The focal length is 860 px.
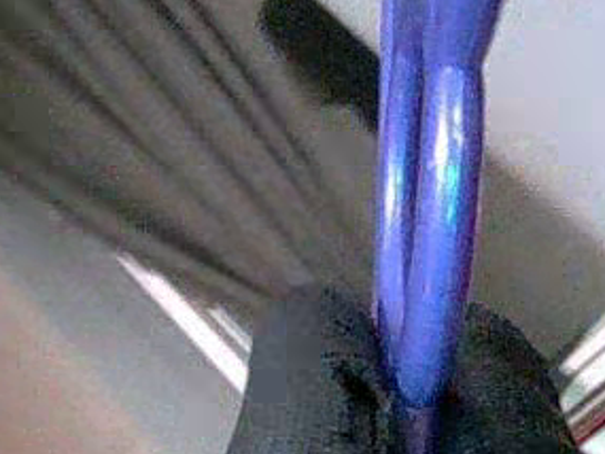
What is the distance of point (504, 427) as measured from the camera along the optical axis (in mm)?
69

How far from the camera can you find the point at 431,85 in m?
0.064

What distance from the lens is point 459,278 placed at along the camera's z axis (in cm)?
6.9

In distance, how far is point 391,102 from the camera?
8.2cm

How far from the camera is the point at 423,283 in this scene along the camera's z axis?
0.227 feet
